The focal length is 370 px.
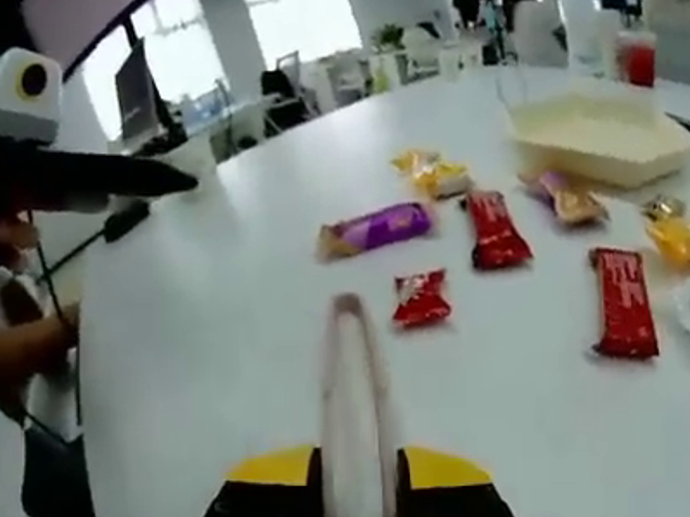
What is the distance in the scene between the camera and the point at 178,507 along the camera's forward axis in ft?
0.421

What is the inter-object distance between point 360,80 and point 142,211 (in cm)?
420.6

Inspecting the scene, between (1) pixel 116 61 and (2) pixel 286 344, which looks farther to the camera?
(1) pixel 116 61

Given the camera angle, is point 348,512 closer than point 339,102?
Yes

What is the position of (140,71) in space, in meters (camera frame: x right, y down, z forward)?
(-0.494, -0.455, 0.700)

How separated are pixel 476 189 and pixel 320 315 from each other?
177mm

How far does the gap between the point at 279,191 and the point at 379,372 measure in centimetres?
31.4

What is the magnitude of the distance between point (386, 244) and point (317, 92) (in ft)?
15.008

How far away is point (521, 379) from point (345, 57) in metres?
4.870

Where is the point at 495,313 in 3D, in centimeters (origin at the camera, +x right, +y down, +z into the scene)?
(7.8, 2.8, 17.7)

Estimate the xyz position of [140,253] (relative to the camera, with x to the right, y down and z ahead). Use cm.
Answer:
(-26.3, -1.0, 42.1)

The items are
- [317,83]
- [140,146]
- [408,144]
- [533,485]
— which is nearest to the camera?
[533,485]

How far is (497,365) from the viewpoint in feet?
0.495

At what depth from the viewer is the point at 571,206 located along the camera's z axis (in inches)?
8.38

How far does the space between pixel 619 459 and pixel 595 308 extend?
0.085m

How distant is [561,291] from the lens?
6.82 inches

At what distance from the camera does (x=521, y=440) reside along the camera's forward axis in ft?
0.384

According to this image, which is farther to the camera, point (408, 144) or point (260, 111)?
point (260, 111)

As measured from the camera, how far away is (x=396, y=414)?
0.481 feet

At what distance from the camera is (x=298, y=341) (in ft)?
0.668

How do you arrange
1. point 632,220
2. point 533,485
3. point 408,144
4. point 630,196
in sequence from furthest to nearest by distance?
point 408,144 > point 630,196 > point 632,220 > point 533,485

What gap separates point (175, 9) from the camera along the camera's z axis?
3537 mm

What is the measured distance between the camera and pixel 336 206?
1.126 feet
